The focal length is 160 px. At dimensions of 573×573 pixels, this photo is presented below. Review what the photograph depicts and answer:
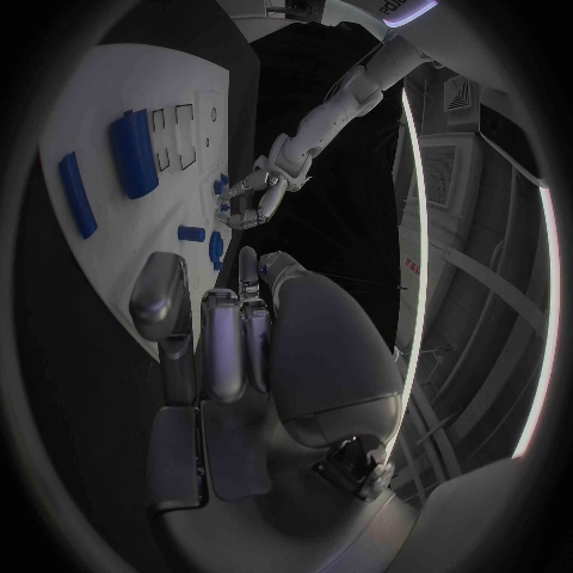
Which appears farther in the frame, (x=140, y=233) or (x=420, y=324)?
(x=420, y=324)

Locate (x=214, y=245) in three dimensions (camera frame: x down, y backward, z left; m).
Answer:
(-0.070, -0.322, 0.143)

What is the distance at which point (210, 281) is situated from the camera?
0.349 m

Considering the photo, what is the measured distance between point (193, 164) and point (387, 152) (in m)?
1.416

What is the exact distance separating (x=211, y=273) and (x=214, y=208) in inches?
4.70

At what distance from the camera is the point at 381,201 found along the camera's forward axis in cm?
94.0

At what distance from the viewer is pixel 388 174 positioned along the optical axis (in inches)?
37.83

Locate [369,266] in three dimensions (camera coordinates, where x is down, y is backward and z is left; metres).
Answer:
(-0.096, -0.914, -0.546)

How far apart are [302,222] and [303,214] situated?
40 millimetres

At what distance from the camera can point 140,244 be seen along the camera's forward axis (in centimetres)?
12.2

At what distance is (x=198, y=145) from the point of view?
190mm

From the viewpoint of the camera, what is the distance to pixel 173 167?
0.469 ft

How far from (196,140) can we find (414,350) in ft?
6.836

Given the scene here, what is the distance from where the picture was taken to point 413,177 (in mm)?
2296

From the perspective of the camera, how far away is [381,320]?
0.932 metres

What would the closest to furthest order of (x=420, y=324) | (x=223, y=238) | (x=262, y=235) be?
1. (x=223, y=238)
2. (x=262, y=235)
3. (x=420, y=324)

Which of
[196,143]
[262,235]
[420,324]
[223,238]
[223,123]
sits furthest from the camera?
[420,324]

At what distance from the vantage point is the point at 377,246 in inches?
36.36

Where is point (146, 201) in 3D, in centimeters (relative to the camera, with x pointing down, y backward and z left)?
(-6.9, -12.0, 13.6)

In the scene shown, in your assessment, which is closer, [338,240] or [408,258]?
[338,240]

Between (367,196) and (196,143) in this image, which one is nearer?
(196,143)

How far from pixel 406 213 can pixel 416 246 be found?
641mm

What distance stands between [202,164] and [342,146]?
1.020 metres
